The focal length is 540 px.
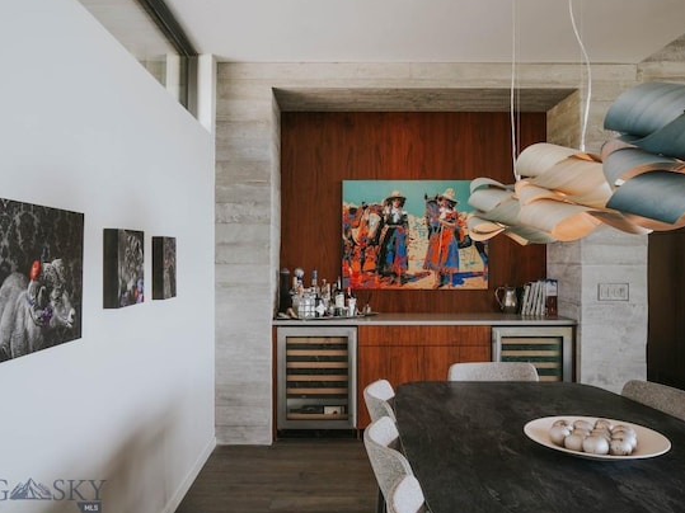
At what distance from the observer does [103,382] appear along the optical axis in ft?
7.06

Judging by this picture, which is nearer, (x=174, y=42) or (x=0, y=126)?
(x=0, y=126)

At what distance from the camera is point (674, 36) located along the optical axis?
3.64 metres

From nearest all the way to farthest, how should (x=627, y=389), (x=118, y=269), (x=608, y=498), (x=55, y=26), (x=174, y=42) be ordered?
(x=608, y=498), (x=55, y=26), (x=118, y=269), (x=627, y=389), (x=174, y=42)

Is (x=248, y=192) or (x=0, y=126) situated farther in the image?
(x=248, y=192)

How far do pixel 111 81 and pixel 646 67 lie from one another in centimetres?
393

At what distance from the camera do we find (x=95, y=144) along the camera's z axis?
212 cm

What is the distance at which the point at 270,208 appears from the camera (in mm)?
4235

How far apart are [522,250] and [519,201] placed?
10.7ft

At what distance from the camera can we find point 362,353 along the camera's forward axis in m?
4.26

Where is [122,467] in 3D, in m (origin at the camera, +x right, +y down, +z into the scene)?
(-0.94, 0.91, 2.36)

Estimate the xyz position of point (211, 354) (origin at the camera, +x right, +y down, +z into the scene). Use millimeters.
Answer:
(-976, 736, 4094)

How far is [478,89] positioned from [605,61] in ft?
3.29

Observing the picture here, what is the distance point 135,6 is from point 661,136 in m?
2.81

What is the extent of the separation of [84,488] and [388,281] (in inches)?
126

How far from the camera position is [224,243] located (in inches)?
166

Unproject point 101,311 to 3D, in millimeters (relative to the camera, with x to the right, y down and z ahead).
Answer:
(-940, 215, 2147)

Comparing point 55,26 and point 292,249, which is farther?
point 292,249

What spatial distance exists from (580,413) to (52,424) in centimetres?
203

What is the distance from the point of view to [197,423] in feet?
12.1

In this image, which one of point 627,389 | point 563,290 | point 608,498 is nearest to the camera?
point 608,498

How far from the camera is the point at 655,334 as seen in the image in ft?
17.8

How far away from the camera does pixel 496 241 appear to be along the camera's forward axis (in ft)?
16.1
